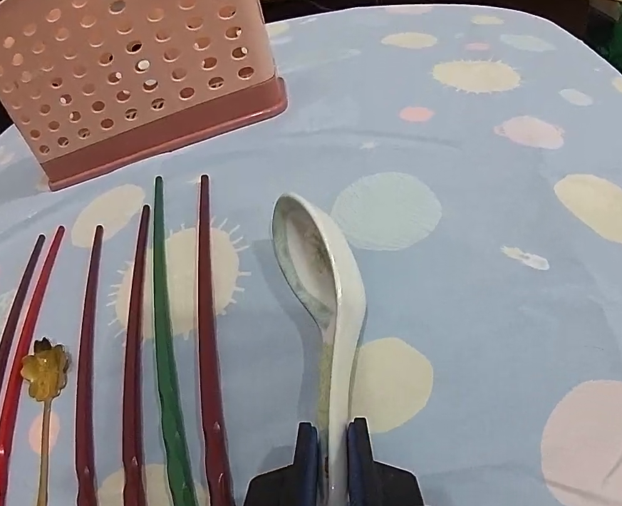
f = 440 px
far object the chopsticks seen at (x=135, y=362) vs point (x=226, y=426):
The chopsticks seen at (x=135, y=362)
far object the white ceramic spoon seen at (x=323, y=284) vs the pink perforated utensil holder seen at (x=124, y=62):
The pink perforated utensil holder
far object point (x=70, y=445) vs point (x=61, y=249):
Point (x=61, y=249)
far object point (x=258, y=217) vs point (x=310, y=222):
Point (x=258, y=217)
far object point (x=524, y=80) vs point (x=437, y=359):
Point (x=524, y=80)
